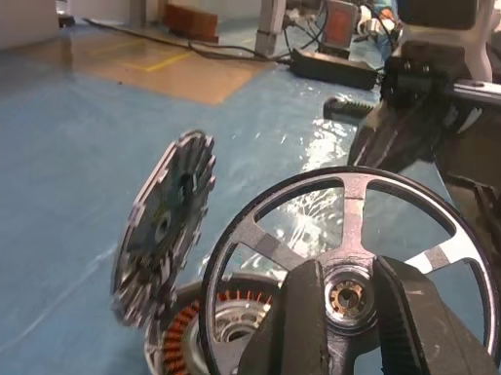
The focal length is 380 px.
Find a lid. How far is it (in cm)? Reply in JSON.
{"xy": [169, 210], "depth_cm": 16.7}
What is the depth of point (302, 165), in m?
0.456
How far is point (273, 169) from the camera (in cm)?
42.9
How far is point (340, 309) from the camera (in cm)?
10.1
